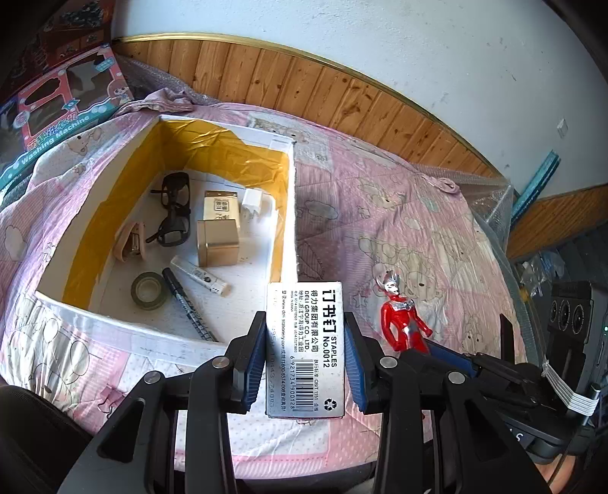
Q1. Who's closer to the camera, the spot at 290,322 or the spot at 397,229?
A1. the spot at 290,322

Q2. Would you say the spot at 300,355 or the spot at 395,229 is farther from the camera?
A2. the spot at 395,229

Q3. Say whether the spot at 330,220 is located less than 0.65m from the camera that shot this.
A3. yes

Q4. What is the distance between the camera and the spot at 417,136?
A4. 0.669m

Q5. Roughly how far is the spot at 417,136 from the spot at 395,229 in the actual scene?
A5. 0.445m

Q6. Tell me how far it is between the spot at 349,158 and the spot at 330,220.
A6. 0.300m

